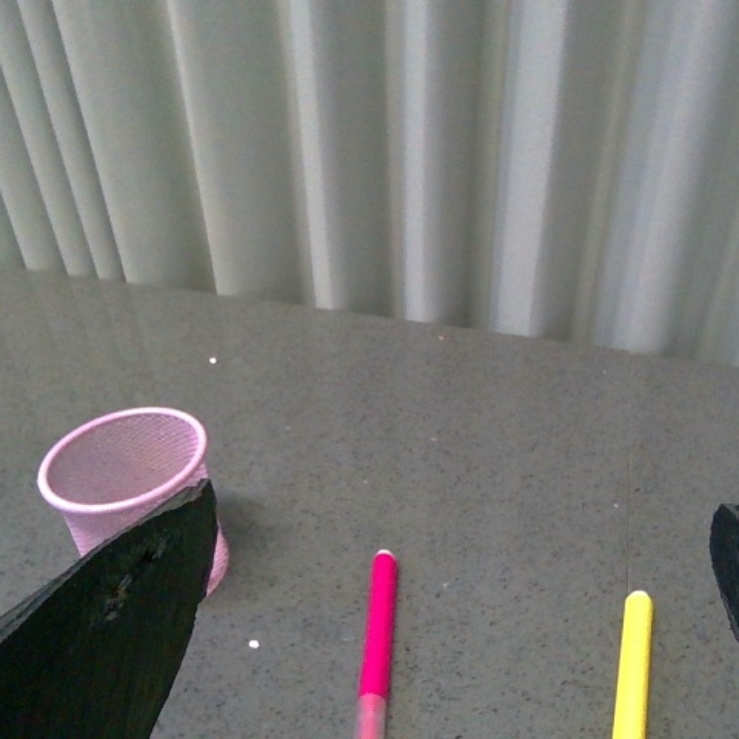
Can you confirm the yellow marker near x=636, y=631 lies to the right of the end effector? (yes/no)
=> yes
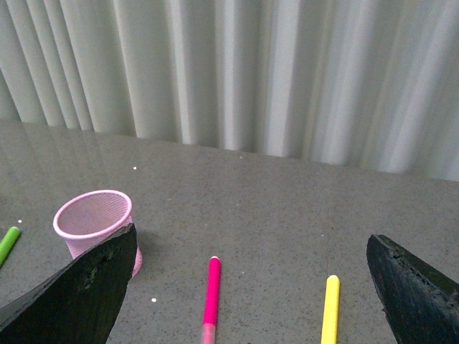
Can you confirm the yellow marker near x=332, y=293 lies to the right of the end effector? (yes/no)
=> yes
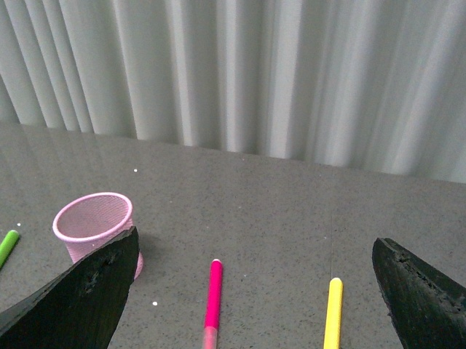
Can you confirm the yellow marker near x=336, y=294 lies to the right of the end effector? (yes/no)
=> yes
